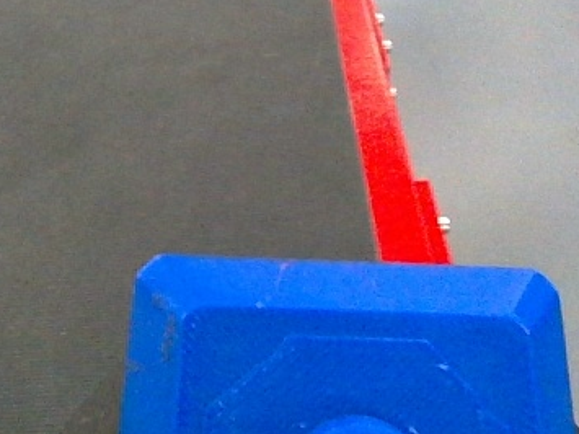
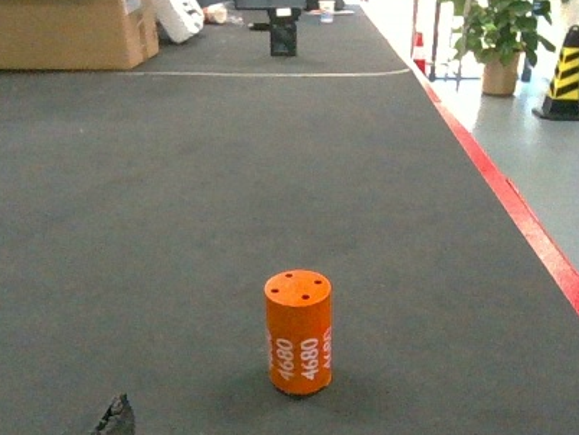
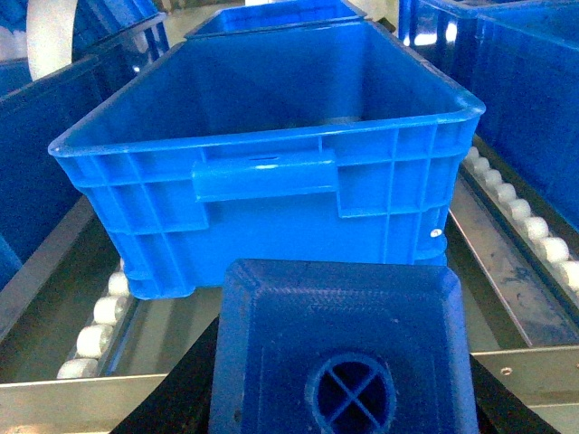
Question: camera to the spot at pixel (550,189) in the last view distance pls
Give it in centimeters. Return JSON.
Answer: {"value_cm": 42.0}

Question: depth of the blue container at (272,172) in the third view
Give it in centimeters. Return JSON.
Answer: {"value_cm": 25.2}

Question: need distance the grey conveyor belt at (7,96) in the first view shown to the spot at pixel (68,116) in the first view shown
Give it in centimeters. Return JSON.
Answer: {"value_cm": 6.4}

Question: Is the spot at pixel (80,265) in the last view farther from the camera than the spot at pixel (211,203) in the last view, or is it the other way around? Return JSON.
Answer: {"value": "spot at pixel (80,265) in the last view"}

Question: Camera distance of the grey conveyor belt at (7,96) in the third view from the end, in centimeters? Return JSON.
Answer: {"value_cm": 50.2}

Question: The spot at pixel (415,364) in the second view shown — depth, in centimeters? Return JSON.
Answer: {"value_cm": 42.7}

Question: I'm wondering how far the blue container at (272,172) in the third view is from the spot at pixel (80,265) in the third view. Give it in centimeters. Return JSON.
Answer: {"value_cm": 30.3}

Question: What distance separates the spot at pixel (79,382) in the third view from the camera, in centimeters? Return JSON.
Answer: {"value_cm": 27.8}

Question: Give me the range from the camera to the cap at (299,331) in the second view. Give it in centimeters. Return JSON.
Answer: {"value_cm": 37.3}

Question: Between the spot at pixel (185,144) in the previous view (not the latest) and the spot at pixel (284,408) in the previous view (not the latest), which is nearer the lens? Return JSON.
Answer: {"value": "spot at pixel (284,408) in the previous view (not the latest)"}

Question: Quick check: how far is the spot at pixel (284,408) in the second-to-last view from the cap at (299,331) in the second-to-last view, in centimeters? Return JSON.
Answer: {"value_cm": 5.8}

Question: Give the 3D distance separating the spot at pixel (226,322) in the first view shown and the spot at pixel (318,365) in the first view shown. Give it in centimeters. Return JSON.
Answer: {"value_cm": 1.0}

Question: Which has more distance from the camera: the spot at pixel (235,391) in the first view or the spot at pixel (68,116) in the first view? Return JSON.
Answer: {"value": "spot at pixel (68,116) in the first view"}

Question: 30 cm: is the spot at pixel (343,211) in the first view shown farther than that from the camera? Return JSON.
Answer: {"value": true}

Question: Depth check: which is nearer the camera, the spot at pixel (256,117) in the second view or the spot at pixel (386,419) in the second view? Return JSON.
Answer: {"value": "spot at pixel (386,419) in the second view"}

